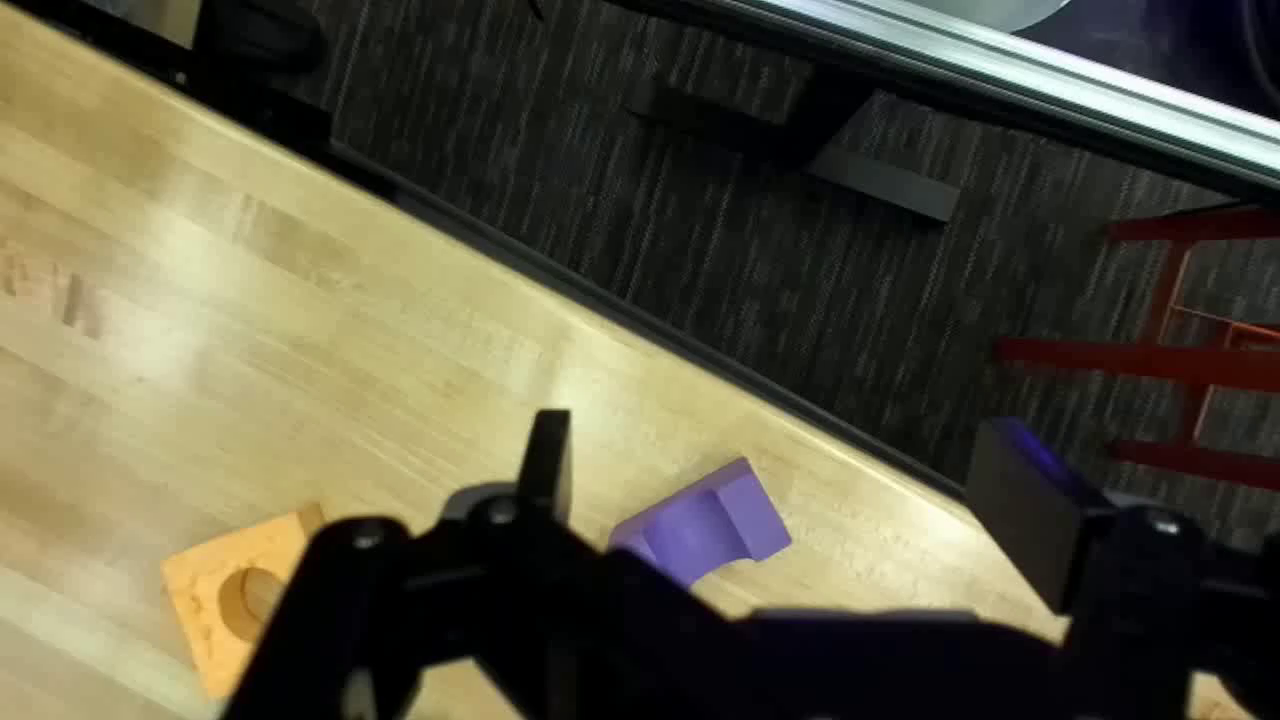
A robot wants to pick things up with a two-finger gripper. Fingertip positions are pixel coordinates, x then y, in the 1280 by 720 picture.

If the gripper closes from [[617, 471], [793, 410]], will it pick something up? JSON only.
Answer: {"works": false, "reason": "misses"}

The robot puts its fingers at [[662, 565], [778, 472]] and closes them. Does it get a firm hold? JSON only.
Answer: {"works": true}

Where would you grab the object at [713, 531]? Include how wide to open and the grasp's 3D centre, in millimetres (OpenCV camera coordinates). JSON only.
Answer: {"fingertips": [[673, 471], [729, 579]], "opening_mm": 59, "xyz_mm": [29, 80, 356]}

